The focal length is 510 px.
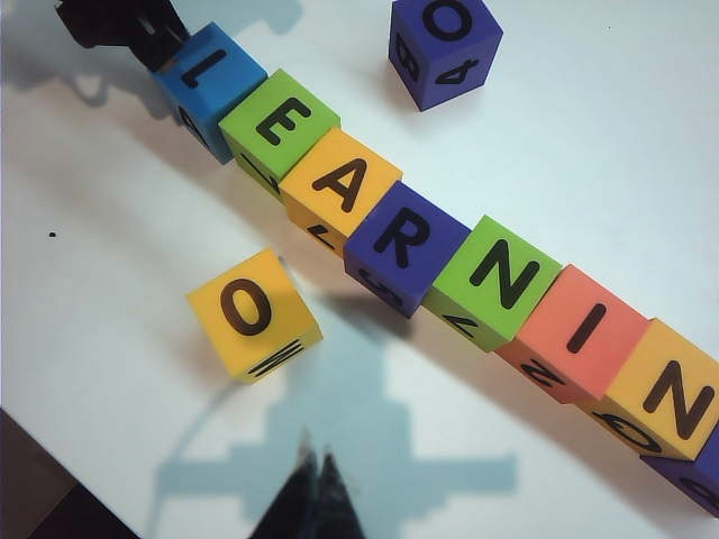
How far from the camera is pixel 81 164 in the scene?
330 millimetres

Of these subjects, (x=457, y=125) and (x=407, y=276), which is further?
(x=457, y=125)

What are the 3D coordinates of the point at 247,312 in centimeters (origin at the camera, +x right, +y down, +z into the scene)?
(-5.9, 2.2, 25.7)

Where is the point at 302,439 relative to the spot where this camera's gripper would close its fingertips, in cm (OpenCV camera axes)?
(-2.7, 5.9, 19.2)

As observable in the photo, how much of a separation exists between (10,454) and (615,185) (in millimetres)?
1186

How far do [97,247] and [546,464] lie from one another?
29.4cm

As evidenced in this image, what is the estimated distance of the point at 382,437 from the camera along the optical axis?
0.289 metres

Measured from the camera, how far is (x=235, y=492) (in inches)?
11.02

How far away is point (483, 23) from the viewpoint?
30.4cm

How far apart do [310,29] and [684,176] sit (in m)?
0.272

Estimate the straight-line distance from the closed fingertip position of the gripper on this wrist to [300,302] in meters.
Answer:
0.166

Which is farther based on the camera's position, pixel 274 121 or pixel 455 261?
pixel 274 121

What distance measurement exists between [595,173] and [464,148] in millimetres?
87

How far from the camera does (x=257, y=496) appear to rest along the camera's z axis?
0.279 metres

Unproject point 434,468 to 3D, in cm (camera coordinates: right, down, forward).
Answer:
(3.8, 11.2, 28.5)

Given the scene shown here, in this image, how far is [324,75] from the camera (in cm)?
35.1

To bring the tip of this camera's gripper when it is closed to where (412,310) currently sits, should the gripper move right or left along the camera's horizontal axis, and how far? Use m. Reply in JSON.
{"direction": "right", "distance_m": 0.033}

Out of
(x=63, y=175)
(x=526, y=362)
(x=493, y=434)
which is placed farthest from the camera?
(x=63, y=175)

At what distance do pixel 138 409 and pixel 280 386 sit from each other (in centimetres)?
8.0

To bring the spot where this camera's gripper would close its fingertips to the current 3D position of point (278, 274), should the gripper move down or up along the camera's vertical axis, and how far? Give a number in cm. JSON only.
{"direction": "up", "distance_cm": 3.4}

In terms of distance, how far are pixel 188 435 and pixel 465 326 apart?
0.166m

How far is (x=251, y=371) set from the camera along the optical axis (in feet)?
0.846

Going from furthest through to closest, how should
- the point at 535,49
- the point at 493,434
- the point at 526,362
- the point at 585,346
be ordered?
the point at 535,49
the point at 493,434
the point at 526,362
the point at 585,346

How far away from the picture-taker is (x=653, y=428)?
0.739 ft

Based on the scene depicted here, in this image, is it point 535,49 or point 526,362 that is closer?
point 526,362

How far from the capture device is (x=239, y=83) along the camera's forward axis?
28.5 cm

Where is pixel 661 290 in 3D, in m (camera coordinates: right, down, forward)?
(0.181, 0.014, 0.315)
